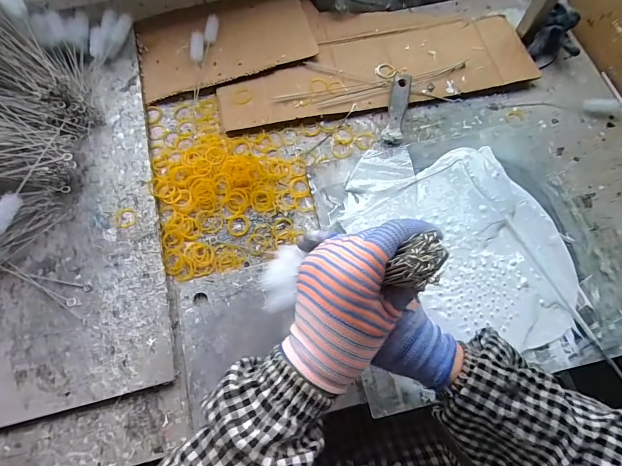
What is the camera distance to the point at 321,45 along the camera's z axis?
603mm

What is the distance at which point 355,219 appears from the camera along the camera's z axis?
0.503 metres

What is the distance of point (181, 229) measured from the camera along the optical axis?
1.661 feet

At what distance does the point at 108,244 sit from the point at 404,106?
45.4 cm

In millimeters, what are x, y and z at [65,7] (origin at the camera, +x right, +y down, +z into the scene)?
(-367, -338, 555)

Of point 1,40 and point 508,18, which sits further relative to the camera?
point 508,18

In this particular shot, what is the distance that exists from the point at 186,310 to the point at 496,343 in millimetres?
351

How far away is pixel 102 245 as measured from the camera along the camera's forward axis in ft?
1.605

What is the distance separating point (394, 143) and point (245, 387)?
39.4 cm

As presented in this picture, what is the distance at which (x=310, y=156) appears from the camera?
1.794 ft

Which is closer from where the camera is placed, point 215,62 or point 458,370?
point 458,370

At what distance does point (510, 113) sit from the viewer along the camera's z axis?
56.2 cm

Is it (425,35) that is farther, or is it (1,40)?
(425,35)

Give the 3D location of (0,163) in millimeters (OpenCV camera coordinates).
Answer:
(-387, -87, 463)

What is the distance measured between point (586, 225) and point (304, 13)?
0.535 meters

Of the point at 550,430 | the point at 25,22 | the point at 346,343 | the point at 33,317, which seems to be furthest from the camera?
the point at 25,22

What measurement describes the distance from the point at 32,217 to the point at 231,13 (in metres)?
0.438

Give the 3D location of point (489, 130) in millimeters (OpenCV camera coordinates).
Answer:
(267, -153, 554)

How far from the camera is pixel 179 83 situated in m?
0.581

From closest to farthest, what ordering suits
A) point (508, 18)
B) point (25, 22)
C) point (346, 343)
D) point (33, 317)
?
point (346, 343), point (33, 317), point (25, 22), point (508, 18)

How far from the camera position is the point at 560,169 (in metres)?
0.531

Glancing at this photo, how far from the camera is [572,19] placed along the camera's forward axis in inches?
21.85

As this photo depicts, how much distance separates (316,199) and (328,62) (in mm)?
237
